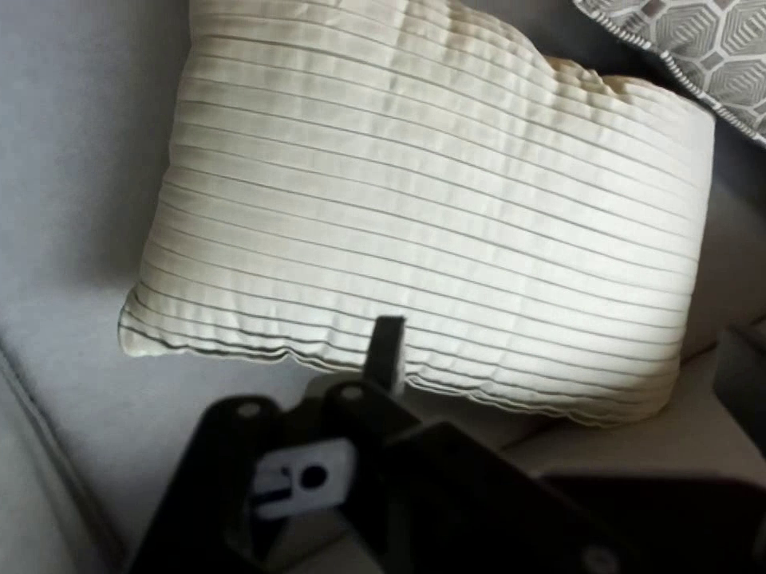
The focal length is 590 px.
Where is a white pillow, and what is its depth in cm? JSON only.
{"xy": [420, 176], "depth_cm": 34.7}
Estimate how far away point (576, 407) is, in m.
0.471
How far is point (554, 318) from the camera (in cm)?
41.0
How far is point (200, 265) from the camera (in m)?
0.334
